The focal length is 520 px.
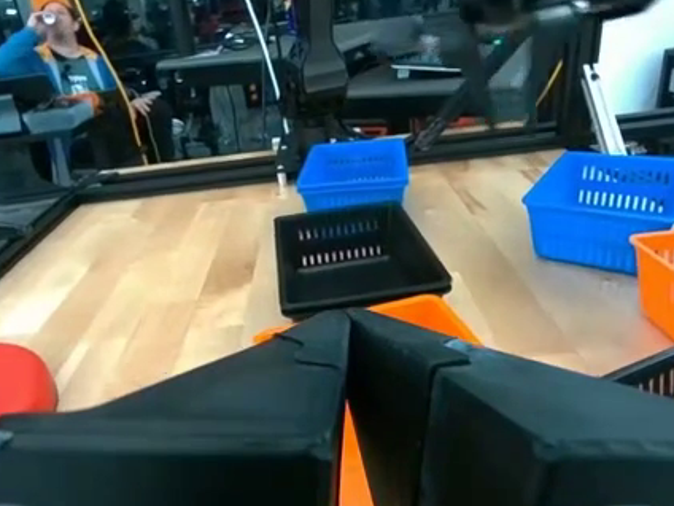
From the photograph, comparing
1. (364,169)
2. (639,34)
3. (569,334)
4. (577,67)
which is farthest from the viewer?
(639,34)

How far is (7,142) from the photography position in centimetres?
194.1

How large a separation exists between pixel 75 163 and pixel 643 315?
2.550 m

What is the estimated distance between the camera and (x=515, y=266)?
49.9 cm

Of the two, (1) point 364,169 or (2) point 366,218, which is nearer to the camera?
(2) point 366,218

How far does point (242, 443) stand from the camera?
38 mm

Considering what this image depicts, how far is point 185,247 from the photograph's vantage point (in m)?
0.611

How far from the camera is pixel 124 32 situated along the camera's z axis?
2.956m

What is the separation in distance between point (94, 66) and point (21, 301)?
2123mm

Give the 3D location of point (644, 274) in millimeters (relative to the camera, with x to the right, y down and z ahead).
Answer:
(227, 16, 396)

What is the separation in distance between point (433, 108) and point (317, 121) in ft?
1.190

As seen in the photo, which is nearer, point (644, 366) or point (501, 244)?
point (644, 366)

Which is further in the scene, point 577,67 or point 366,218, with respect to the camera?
point 577,67

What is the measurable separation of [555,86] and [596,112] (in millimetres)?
89

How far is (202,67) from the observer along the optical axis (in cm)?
120.2

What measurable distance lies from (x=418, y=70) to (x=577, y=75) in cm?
35.7

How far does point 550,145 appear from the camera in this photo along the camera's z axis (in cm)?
81.0

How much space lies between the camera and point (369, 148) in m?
0.672

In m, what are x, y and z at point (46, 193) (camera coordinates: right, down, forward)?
(-2.005, -0.411, 3.389)

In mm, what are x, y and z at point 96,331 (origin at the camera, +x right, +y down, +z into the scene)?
(-223, 73, 460)

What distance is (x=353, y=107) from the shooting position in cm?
106.7

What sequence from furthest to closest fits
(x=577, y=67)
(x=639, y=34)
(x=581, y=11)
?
(x=639, y=34) > (x=577, y=67) > (x=581, y=11)

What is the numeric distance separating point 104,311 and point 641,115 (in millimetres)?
841
